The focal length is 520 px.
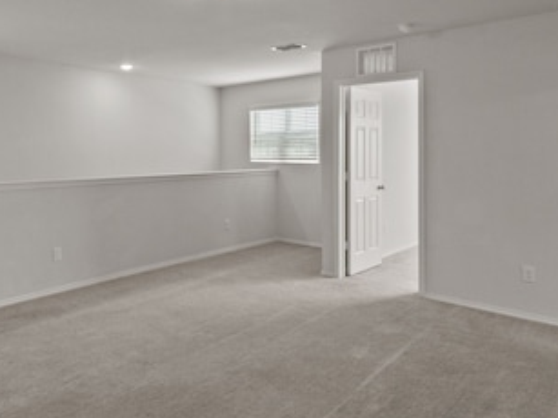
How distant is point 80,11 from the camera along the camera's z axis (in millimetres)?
3838

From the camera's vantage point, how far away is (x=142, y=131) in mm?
7321

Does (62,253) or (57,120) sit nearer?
(62,253)

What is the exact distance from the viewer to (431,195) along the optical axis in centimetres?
519

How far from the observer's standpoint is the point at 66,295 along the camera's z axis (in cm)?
479

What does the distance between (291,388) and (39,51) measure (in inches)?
173

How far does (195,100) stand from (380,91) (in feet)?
9.97

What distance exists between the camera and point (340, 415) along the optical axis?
2943 millimetres

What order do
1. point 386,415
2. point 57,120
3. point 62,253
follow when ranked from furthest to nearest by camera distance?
point 57,120 → point 62,253 → point 386,415

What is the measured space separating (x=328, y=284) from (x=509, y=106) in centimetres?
235

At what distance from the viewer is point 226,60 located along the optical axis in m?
6.30

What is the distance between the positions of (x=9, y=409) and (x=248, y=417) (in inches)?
50.0

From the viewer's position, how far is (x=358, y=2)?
158 inches

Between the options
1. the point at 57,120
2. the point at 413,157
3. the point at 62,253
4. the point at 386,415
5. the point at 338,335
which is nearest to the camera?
the point at 386,415

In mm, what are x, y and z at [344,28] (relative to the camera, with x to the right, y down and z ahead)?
(570, -1667, 4811)

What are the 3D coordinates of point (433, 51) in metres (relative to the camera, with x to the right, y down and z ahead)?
(1.38, -1.48, 5.05)

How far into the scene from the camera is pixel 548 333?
4.49 meters

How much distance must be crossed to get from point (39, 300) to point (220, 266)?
7.36 feet

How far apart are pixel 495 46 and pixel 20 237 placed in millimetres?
4499

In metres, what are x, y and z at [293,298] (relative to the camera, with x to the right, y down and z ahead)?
(0.09, 0.81, 5.05)

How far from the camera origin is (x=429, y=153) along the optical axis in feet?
17.0

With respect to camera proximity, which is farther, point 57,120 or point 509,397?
point 57,120
